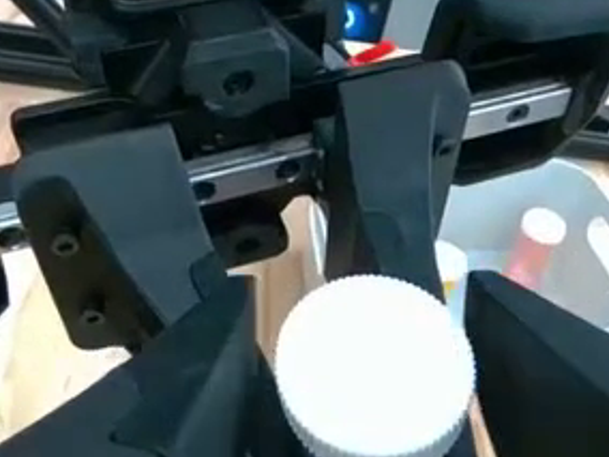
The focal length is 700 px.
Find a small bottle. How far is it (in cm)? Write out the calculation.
Pixel: (372, 346)
Edge pixels: (301, 439), (472, 376)
Span in pixels = √((472 − 301)² + (439 − 376)²) = 182 px
Physical span ≈ 2.2 cm
Depth = focal length × physical span ÷ span in pixels = 700 × 2.2 ÷ 182 = 8.5 cm
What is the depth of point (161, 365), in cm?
7.4
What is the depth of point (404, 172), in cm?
13.1
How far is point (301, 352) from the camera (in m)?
0.09
